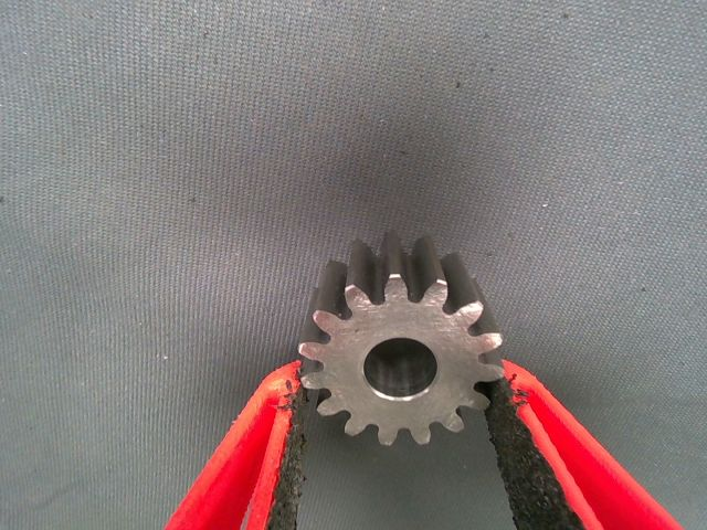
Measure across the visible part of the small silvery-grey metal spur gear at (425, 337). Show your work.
Physical size ~ 3.7 cm
Edge pixels: (300, 341), (499, 335)
Size in pixels = sqrt((499 - 300)**2 + (341 - 335)**2) = 199 px
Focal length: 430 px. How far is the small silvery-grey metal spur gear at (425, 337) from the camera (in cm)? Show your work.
Distance from the camera = focal length * physical size / size in pixels = 430 * 3.7 / 199 = 8.0 cm
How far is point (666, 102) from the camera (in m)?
0.088
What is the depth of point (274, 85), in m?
0.089
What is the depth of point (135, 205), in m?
0.101
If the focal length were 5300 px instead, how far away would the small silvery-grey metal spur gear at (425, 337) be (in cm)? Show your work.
Distance from the camera = focal length * physical size / size in pixels = 5300 * 3.7 / 199 = 98.5 cm
